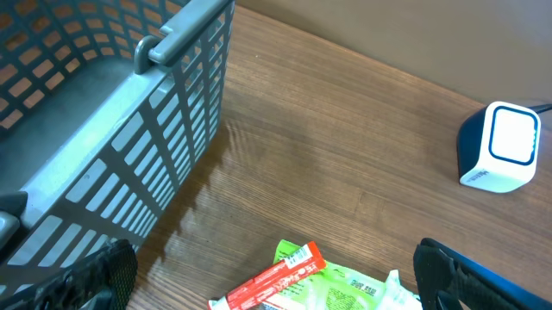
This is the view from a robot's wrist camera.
The axial distance from the jaws to the red-white packet near [304, 263] is 17.5 centimeters.
The lateral move that lines the hand up with the red-white packet near [304, 263] is 3.3 centimeters right.
The gripper, to aim squarely at the red-white packet near [304, 263], must move in the image down.
